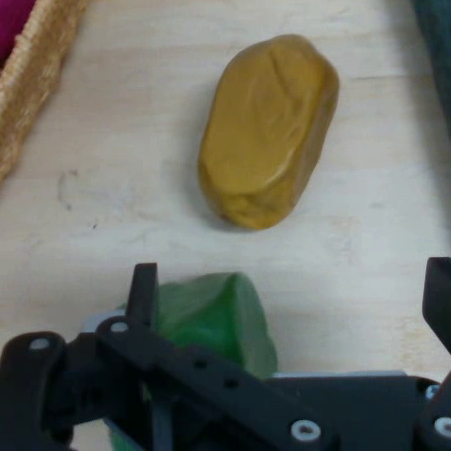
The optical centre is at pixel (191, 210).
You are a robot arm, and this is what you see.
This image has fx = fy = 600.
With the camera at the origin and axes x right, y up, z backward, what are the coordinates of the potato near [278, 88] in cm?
[3.8, 5.4, -26.8]

